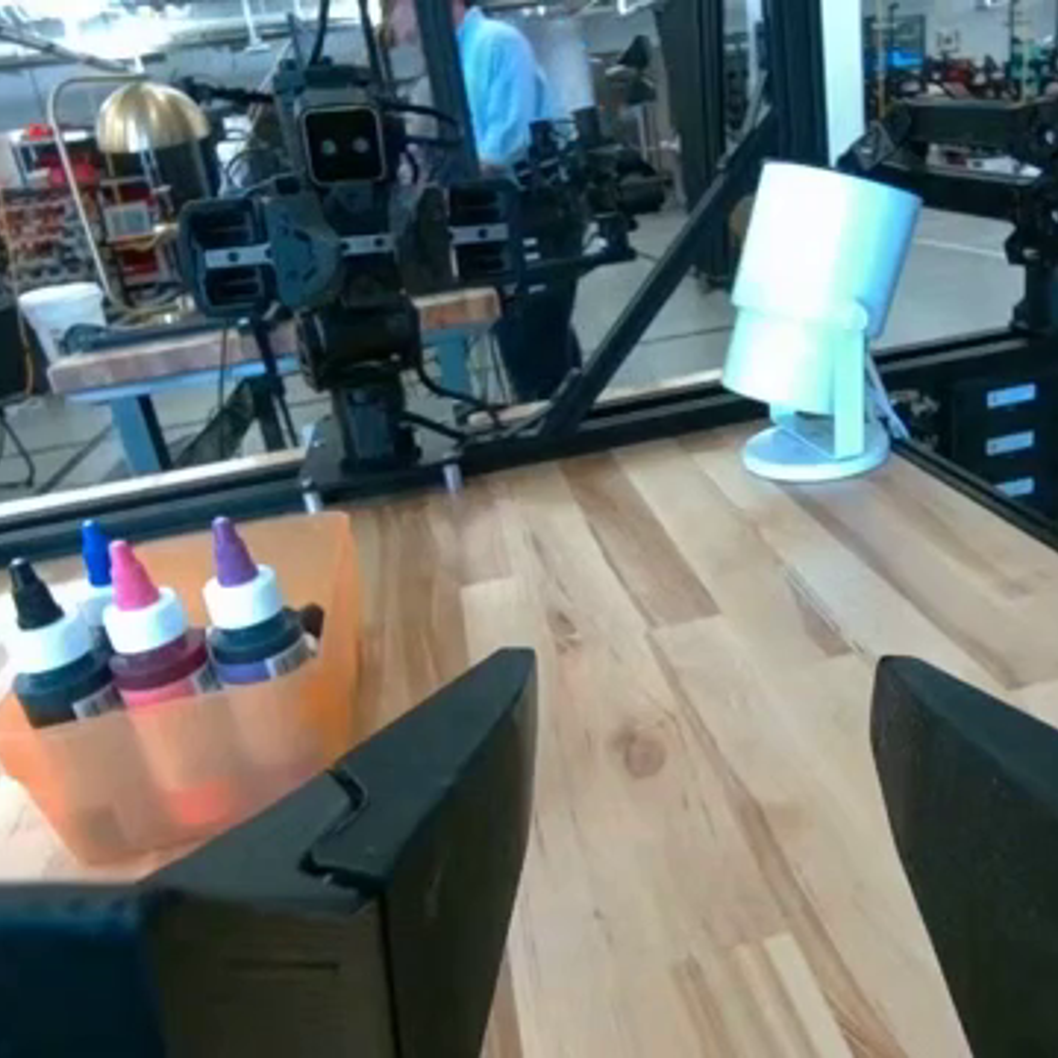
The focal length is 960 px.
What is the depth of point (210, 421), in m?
2.121
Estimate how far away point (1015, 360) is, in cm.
82.9
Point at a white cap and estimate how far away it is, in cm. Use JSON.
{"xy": [148, 627], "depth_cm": 35.2}
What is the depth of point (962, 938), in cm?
8.6
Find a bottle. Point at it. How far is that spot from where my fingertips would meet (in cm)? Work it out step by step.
Where the fingertips would meet: pixel (723, 704), depth ≈ 11.0 cm
Bottle: pixel (63, 689), depth ≈ 35.1 cm
Ahead = object depth − fingertip depth = 35.1 − 11.0 = 24.1 cm
Right of the fingertips ≈ -22.2 cm
Down from the fingertips ≈ 3.7 cm
Distance = √(ahead² + right² + down²) = √(24.1² + (-22.2)² + 3.7²) = 33.0 cm
